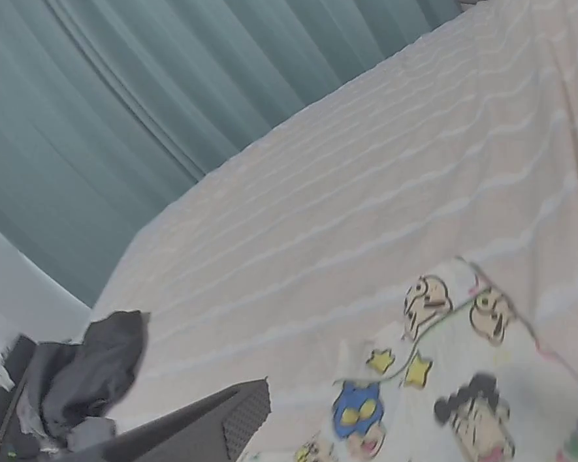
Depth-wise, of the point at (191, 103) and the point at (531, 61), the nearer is the point at (531, 61).
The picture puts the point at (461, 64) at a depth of 0.524 m.
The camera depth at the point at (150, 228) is 1.439 m.
